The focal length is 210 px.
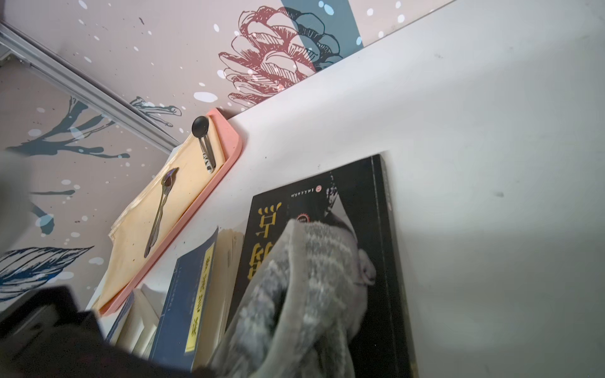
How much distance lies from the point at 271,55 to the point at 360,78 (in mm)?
153

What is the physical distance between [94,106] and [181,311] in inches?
22.69

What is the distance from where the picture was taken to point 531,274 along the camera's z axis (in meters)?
0.094

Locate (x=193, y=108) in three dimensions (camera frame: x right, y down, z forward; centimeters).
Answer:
(-23.5, -16.6, 47.1)

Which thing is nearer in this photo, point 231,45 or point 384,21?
point 384,21

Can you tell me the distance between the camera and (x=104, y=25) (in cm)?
35.5

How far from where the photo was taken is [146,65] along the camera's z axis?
40.1 cm

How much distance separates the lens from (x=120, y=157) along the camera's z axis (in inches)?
21.93

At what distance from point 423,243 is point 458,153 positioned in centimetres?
5.6

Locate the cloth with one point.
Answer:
[311, 278]

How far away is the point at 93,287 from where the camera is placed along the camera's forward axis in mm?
490

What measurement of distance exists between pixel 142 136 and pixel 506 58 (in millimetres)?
704

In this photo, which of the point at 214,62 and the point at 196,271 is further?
the point at 214,62

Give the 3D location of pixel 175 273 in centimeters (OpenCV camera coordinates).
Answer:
(-13.5, 8.7, 23.2)

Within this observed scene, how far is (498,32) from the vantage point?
16.1 centimetres

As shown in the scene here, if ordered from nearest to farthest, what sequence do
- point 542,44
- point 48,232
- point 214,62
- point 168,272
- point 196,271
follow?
1. point 542,44
2. point 196,271
3. point 168,272
4. point 214,62
5. point 48,232

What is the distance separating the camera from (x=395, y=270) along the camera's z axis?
0.116 metres

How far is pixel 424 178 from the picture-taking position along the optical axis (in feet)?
0.442
